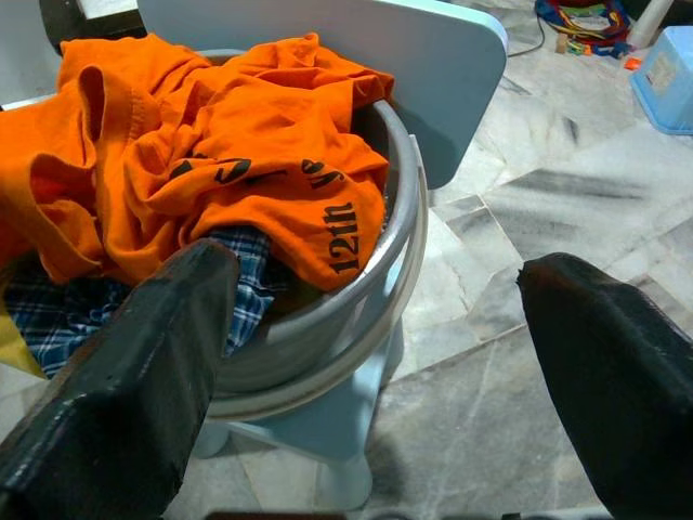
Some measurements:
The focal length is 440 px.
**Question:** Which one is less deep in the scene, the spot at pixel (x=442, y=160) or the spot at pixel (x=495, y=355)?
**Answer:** the spot at pixel (x=442, y=160)

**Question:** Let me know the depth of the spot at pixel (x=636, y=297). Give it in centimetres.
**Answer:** 7.3 cm

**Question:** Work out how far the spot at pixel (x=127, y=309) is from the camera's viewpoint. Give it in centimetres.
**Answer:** 6.9 cm

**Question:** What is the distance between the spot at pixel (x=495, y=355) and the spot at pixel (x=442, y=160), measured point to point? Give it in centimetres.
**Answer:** 53.5 cm

